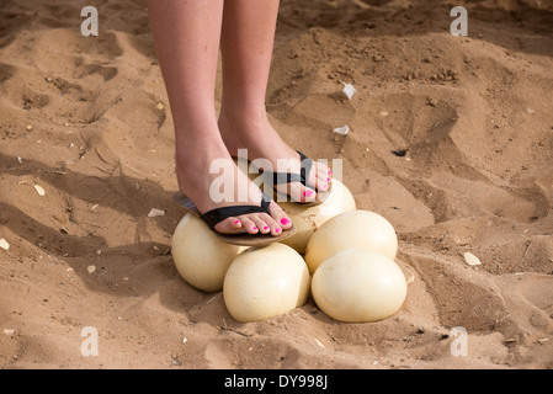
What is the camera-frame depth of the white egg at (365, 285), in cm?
241.6
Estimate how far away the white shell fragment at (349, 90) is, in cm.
405.5
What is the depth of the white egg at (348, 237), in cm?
264.1
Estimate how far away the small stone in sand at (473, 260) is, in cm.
282.2
